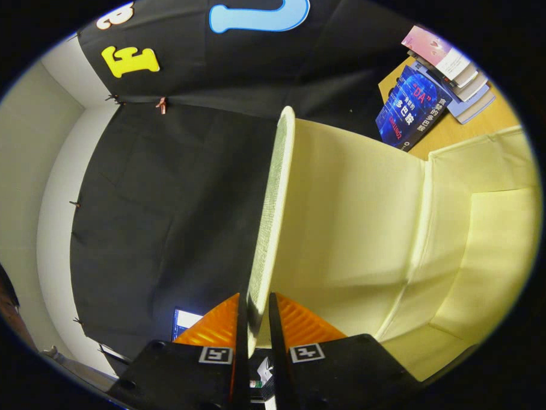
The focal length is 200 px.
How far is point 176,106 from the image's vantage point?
89.8cm

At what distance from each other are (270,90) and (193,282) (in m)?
1.070

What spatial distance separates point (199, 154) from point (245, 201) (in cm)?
34.5

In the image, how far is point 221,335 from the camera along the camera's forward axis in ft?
0.259

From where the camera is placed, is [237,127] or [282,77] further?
[237,127]

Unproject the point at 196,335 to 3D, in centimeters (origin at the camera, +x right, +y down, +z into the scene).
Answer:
(-3.9, 7.8, 7.6)

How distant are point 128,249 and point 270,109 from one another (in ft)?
3.526

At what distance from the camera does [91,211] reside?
2.657 feet

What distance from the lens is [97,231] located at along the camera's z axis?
0.793 meters

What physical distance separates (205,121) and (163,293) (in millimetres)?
1018

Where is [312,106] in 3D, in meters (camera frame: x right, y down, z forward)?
(0.192, -0.517, 0.792)

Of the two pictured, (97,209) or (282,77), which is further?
(97,209)

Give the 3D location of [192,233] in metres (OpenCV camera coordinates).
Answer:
(-0.355, 0.141, 0.809)

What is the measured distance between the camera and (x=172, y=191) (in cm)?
83.5

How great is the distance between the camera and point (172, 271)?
30.90 inches

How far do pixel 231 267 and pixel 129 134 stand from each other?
105.3 centimetres

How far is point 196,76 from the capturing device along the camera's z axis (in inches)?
27.37

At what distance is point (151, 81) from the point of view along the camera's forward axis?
2.362 ft

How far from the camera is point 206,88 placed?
2.598ft

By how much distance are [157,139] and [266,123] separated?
582 millimetres
